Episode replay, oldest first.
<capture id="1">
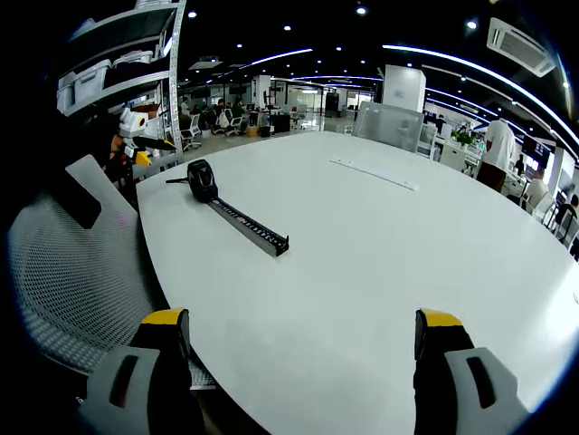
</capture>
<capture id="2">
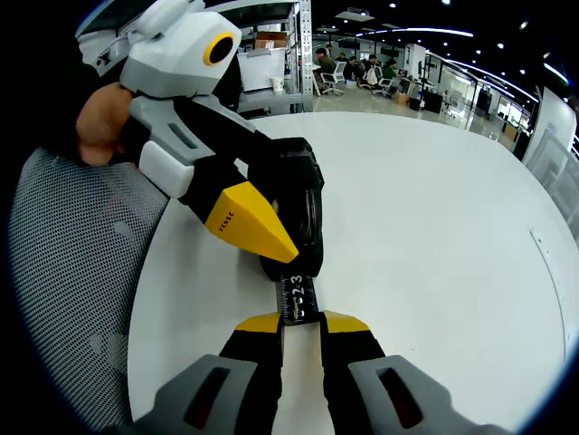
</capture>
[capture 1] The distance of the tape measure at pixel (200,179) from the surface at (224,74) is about 7.02 m.
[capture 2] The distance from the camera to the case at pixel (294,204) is 0.11 m.
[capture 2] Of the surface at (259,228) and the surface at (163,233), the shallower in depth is the surface at (259,228).
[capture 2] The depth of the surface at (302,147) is 0.11 m.
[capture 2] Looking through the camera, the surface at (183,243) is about 0.17 m away.
